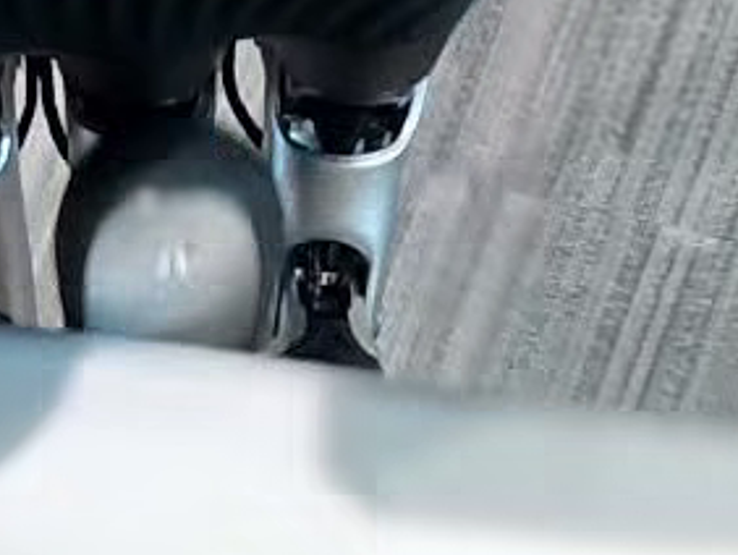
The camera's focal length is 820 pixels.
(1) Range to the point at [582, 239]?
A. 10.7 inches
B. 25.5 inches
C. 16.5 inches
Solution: B. 25.5 inches
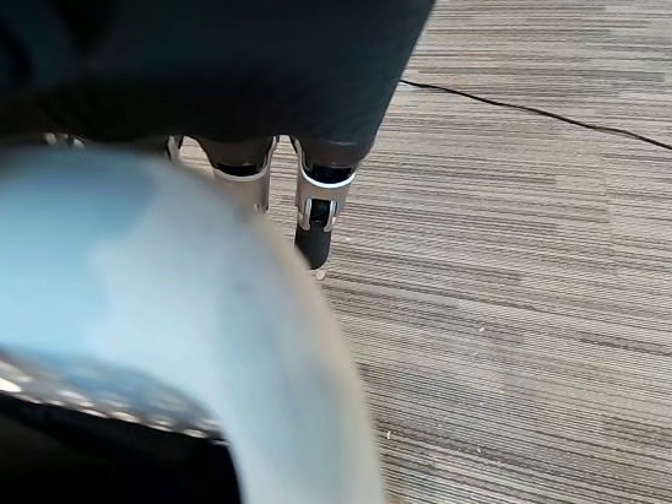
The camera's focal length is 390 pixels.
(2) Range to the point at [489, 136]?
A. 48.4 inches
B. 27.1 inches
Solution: B. 27.1 inches
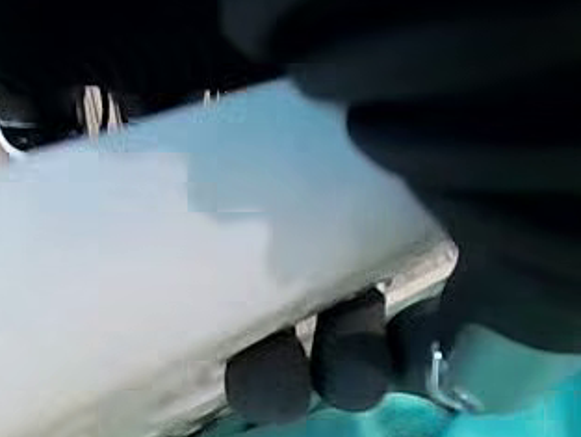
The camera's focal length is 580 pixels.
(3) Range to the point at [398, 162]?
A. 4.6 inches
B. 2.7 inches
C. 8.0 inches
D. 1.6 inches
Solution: B. 2.7 inches
